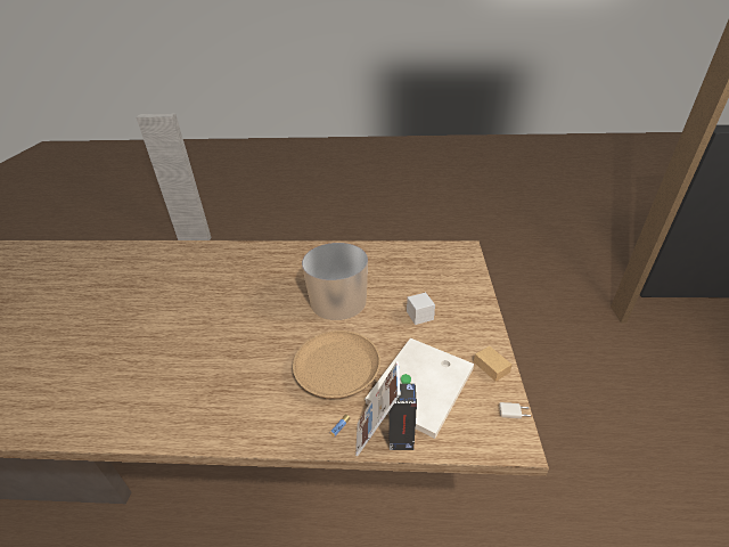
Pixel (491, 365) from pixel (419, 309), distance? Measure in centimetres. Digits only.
22.6
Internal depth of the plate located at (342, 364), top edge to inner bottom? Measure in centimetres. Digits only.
1.9
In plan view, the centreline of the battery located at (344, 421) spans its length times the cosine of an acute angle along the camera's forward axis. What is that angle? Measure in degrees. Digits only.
38
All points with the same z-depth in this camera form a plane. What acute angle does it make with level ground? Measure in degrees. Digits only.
54
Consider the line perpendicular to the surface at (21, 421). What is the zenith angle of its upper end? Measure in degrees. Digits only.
0
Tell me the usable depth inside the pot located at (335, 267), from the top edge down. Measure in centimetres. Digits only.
13.8
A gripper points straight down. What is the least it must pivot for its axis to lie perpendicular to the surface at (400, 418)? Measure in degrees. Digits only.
90
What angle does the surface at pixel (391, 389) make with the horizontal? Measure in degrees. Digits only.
67
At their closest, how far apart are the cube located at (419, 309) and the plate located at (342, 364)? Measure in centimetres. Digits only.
14.0
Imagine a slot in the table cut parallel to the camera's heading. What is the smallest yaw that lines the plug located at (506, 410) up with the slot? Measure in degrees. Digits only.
82
